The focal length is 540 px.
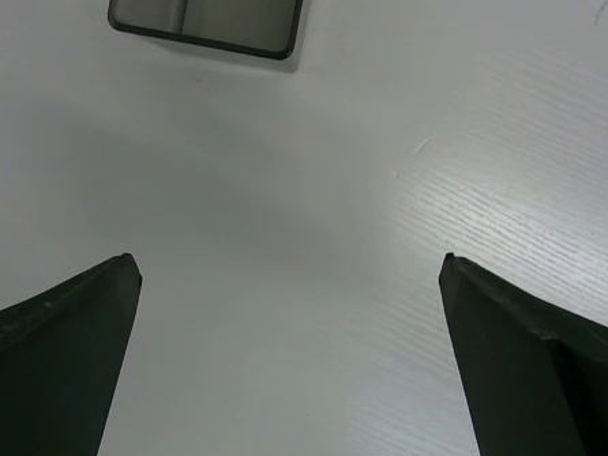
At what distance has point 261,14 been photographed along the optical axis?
0.899ft

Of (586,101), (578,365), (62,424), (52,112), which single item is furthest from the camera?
(52,112)

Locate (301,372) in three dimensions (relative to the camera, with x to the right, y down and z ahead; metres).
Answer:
(-0.001, 0.080, 0.303)

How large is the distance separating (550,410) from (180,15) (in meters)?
0.261

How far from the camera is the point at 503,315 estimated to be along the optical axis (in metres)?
0.100

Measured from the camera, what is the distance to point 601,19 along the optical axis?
265 mm

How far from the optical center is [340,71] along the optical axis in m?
0.278

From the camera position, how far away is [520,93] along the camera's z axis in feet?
0.895

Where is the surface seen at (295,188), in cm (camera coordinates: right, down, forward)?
(-0.5, -2.2, 28.9)

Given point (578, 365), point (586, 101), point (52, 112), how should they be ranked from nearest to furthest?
point (578, 365)
point (586, 101)
point (52, 112)

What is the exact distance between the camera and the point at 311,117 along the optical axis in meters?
0.283

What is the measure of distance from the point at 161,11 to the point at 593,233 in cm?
25.7

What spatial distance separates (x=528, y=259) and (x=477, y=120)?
7.9cm

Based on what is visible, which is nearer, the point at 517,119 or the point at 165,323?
the point at 517,119

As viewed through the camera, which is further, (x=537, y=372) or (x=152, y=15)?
(x=152, y=15)

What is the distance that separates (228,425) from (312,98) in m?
0.190

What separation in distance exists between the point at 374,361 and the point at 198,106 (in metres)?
0.170

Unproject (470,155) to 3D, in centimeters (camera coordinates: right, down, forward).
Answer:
(8.8, -3.8, 27.9)

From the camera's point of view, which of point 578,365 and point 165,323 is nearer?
point 578,365

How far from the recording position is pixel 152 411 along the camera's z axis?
0.312 m

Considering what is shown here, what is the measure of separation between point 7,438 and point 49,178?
24.0 centimetres

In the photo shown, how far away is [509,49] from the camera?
270 mm

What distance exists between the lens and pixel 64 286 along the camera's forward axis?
118mm
